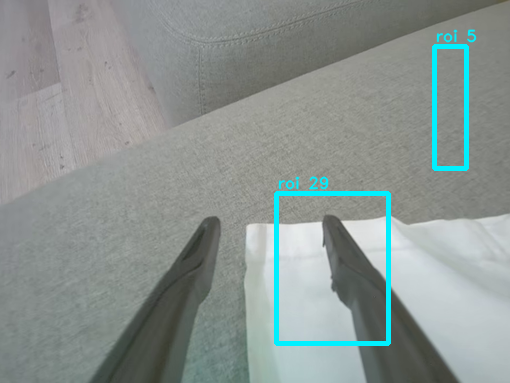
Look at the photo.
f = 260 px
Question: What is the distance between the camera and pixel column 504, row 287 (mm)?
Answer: About 97 mm.

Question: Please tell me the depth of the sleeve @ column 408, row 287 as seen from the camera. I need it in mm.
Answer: About 103 mm.

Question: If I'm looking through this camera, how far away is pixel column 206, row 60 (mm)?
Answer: About 295 mm.

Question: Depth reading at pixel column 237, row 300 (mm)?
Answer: About 111 mm.

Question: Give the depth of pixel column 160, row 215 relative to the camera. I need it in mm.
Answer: About 141 mm.

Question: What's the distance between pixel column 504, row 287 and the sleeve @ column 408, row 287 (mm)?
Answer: About 39 mm.

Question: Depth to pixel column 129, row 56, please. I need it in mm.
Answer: About 825 mm.

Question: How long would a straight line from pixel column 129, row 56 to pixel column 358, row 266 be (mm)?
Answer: About 963 mm.

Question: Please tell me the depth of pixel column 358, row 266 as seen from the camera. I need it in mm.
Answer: About 75 mm.

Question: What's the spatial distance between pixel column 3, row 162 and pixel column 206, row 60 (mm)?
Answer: About 695 mm.

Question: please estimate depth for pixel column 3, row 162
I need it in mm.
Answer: About 667 mm.

